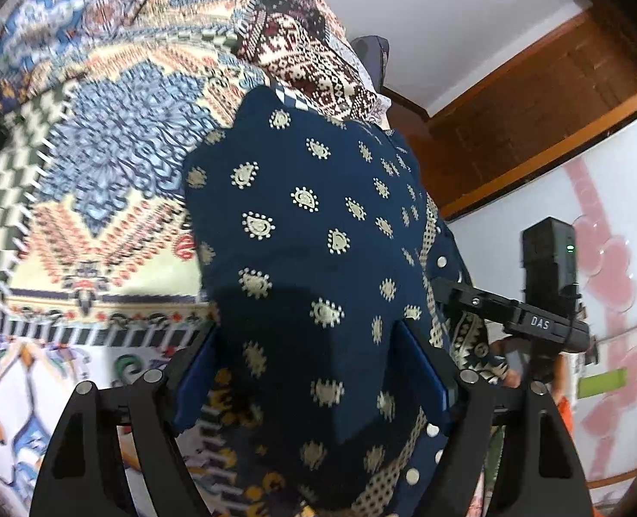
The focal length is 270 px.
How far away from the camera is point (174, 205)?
12.1 cm

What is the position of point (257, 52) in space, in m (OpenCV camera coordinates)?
(-0.070, -0.243, 0.236)

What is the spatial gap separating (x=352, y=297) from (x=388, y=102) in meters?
0.404

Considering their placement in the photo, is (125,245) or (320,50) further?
(320,50)

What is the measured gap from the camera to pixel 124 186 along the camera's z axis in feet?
0.351

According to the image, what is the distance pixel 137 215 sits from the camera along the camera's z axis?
109 millimetres

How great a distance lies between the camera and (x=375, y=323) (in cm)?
10.1

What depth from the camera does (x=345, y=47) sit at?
34.8 cm

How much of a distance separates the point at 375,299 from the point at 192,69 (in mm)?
198

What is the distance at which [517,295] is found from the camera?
32.44 inches

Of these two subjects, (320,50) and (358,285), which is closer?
(358,285)

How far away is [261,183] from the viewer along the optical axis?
0.102 meters

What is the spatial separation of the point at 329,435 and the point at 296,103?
0.251 metres

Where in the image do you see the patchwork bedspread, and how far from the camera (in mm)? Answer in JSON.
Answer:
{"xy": [95, 157], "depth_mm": 100}

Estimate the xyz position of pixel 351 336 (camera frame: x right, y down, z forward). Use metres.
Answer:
(0.012, 0.028, 0.092)

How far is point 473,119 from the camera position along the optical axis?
1.399 m

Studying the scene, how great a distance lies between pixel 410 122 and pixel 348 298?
6.261ft
